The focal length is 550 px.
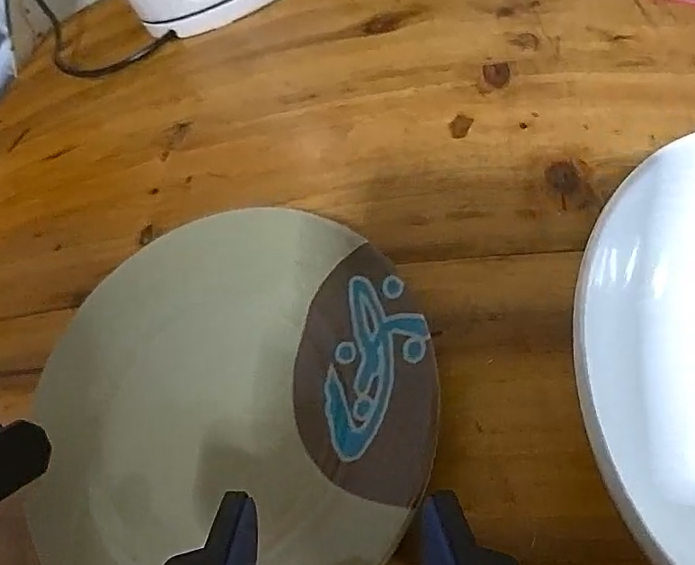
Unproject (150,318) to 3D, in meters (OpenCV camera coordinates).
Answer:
(-0.071, 0.012, 0.191)

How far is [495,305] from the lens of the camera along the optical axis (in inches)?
6.52

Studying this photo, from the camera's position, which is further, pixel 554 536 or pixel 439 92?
pixel 439 92

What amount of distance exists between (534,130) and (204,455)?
0.165 m

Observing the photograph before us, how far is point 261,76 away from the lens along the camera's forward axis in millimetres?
275

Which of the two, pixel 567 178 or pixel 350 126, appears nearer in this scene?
pixel 567 178

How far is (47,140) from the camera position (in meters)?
0.331

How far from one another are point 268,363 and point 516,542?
0.091 m

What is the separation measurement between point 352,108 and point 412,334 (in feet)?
0.418

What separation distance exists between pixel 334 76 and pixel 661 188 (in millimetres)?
186

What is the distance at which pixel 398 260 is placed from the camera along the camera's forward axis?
0.186 m

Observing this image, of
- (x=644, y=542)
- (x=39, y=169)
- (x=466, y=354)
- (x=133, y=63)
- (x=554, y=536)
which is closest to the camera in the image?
(x=644, y=542)

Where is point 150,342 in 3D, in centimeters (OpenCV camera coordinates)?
(-7.0, 2.0, 18.7)

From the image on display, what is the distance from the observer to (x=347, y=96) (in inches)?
9.52

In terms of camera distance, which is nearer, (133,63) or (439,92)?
(439,92)

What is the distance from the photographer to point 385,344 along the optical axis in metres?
0.151

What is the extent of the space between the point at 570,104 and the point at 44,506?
0.809ft

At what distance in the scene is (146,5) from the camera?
323 millimetres

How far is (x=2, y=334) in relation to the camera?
9.54 inches

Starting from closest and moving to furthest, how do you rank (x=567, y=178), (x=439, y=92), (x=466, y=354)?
(x=466, y=354), (x=567, y=178), (x=439, y=92)

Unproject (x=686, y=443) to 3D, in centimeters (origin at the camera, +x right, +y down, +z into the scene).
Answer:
(6.9, 3.0, 9.3)

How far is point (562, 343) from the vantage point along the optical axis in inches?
6.01

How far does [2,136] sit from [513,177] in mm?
394
